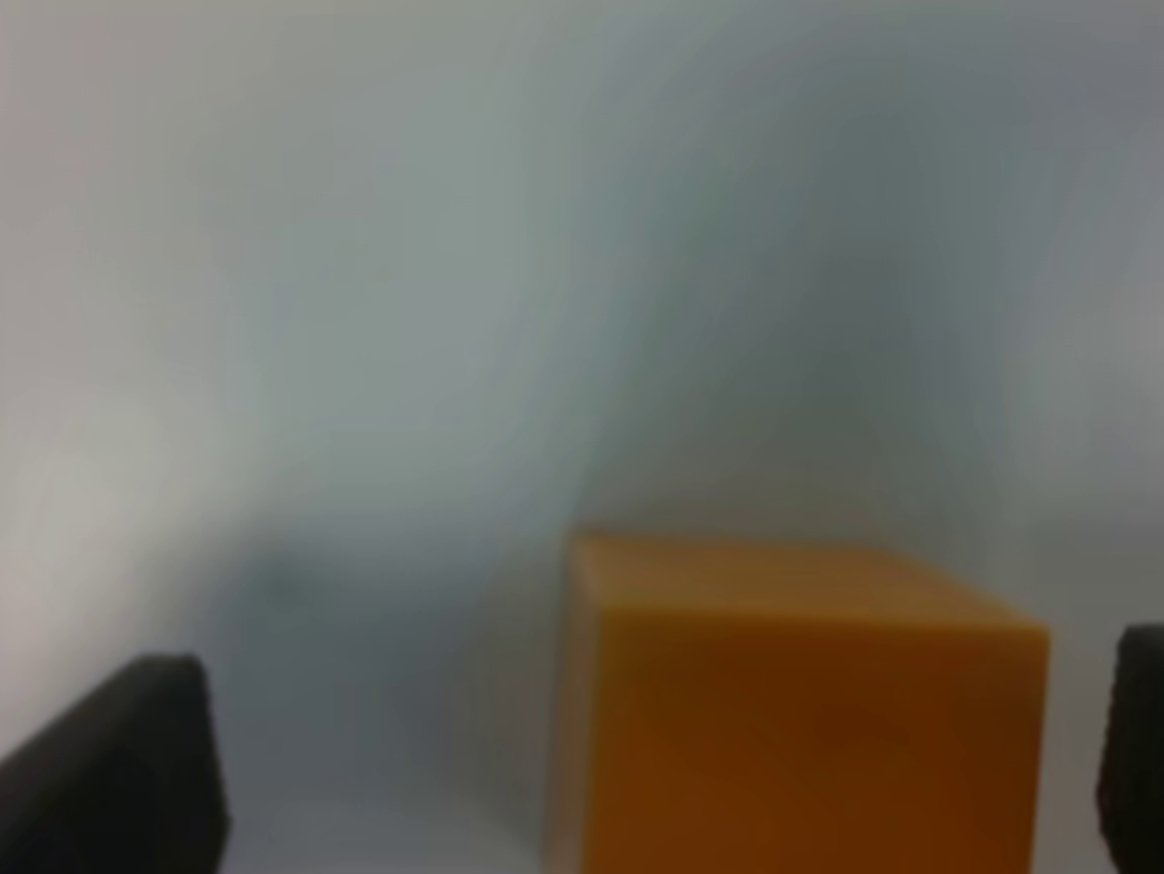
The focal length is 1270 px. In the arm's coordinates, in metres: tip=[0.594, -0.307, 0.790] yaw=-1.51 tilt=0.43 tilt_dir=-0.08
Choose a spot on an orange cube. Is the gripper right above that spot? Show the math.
Orange cube: pixel (784, 711)
Spot straight below the gripper: (632, 701)
Gap right in the picture ≈ 0.010 m
Gap up in the picture ≈ 0.002 m
Picture right, in the arm's axes = (cos(yaw), sin(yaw)) = (cos(-1.51), sin(-1.51)) = (0.061, -0.998)
Picture up, in the arm's axes = (-sin(yaw), cos(yaw)) = (0.998, 0.061)
Move = gap right × picture right + gap up × picture up = 0.010 × (0.061, -0.998) + 0.002 × (0.998, 0.061) = (0.003, -0.010) m
New position = tip + move = (0.594, -0.307) + (0.003, -0.010) = (0.597, -0.317) m
Distance to move = √(0.003² + (-0.010)²) = 0.010 m
Lined up (within 0.02 m)? 0.010 < 0.02, so yes
